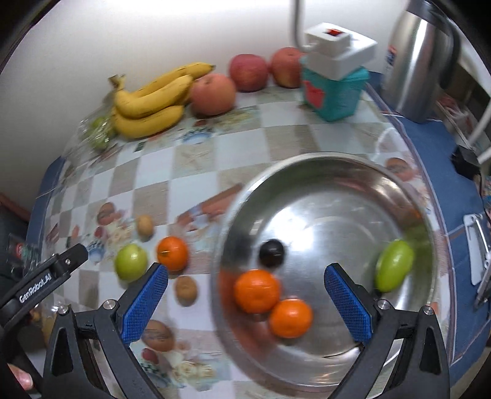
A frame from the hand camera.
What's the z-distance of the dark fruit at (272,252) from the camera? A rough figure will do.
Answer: It's roughly 16 cm from the lens.
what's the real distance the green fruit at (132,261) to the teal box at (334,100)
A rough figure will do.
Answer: About 32 cm, straight-line.
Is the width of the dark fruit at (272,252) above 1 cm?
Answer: yes
